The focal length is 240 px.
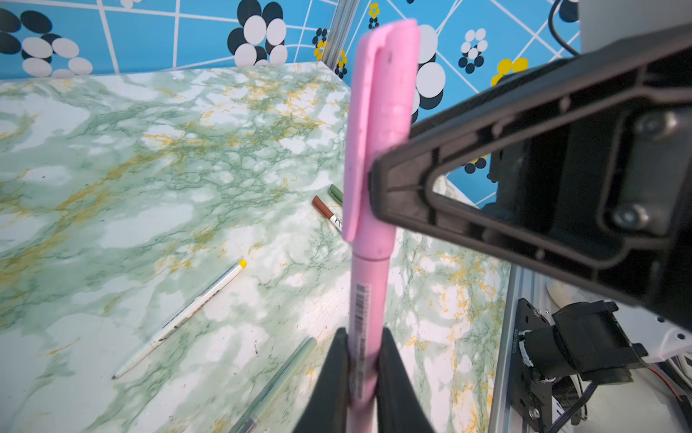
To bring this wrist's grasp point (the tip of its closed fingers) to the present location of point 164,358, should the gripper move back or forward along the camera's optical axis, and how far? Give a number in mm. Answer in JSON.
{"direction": "forward", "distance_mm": 121}

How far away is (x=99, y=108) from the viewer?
321 mm

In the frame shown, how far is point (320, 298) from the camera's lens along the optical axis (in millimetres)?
307

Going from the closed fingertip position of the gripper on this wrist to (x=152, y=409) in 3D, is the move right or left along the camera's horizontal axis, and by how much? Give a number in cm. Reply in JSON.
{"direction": "left", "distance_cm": 16.7}

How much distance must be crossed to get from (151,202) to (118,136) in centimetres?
10.7

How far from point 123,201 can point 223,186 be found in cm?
10.3

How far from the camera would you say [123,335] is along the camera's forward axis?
213mm

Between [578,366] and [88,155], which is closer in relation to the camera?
[88,155]

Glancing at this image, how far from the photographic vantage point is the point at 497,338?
0.397 m

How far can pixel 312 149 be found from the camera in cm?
46.2

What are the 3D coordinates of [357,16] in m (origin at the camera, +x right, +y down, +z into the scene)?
(0.000, -0.488, 0.676)

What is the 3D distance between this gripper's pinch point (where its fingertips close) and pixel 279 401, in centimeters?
20.4

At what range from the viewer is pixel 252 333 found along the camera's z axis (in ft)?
0.839

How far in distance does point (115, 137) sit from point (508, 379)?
2.048ft

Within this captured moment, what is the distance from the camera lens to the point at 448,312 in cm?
38.3

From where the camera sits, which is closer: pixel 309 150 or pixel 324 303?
pixel 324 303

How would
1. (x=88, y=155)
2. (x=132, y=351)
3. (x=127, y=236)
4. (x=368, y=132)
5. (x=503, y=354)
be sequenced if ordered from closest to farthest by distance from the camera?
1. (x=368, y=132)
2. (x=132, y=351)
3. (x=127, y=236)
4. (x=88, y=155)
5. (x=503, y=354)

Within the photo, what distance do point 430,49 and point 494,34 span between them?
139mm

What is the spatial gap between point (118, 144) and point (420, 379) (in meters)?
0.470

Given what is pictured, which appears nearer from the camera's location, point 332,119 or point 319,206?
point 319,206

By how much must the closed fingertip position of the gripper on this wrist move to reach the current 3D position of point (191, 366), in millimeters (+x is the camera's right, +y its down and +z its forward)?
(-151, 89, 126)

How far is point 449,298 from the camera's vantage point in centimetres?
40.0

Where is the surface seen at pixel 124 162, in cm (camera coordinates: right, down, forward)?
(-28.5, -4.6, 29.6)

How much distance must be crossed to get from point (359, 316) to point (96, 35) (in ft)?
1.768

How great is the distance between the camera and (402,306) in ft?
1.159

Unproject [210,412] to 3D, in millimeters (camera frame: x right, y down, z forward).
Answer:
(-128, 169, 210)

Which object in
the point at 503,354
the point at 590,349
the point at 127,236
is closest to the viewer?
the point at 127,236
